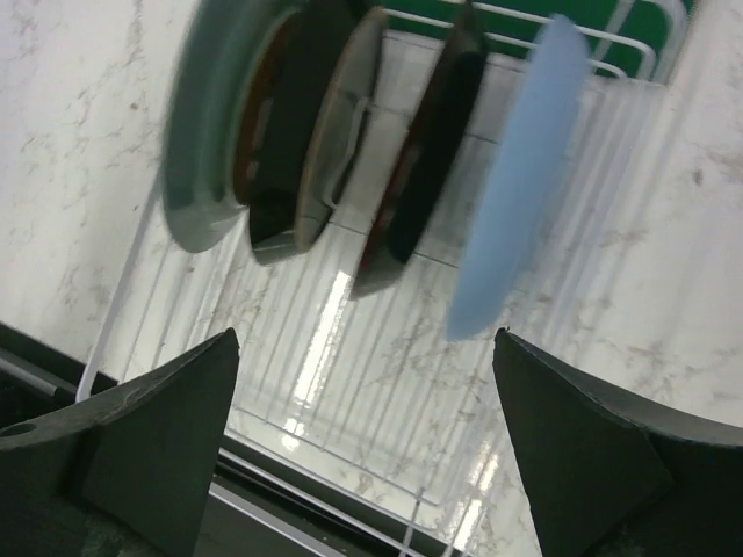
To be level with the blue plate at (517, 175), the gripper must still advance 82 millimeters.
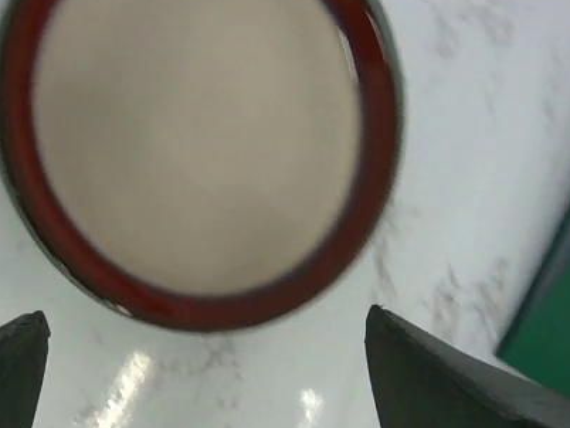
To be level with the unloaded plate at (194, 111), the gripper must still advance 134 millimeters.
